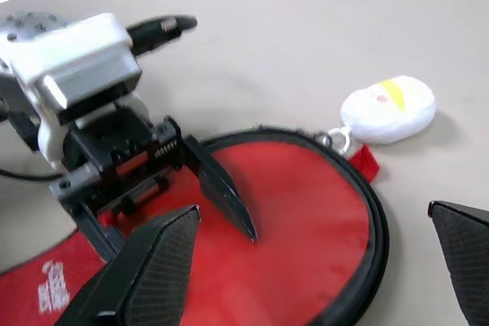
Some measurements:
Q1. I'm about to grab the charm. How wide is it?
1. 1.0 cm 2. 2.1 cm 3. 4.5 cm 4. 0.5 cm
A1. 3. 4.5 cm

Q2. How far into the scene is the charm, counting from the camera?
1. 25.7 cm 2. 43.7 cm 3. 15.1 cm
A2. 1. 25.7 cm

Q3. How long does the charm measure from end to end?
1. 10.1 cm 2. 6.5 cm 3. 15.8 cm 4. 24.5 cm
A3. 2. 6.5 cm

